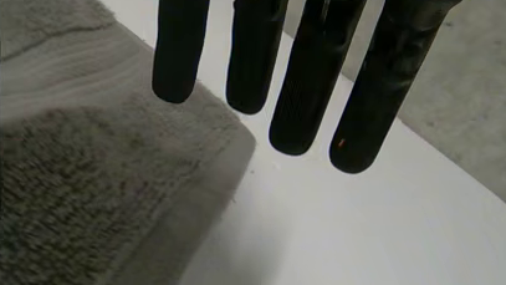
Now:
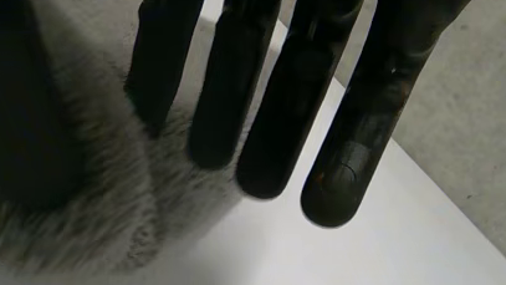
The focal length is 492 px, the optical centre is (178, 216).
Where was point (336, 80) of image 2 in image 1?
out of view
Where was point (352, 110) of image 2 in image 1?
moved
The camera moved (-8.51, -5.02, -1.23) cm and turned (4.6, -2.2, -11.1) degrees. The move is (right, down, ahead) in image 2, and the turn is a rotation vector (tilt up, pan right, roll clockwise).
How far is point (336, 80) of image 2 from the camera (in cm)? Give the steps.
Same point in image 1: out of view, so can't triangulate
Estimated depth ~ 63.2 cm
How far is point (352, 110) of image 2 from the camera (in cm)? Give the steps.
Same point in image 1: it moved, so can't triangulate
Estimated depth ~ 12.3 cm
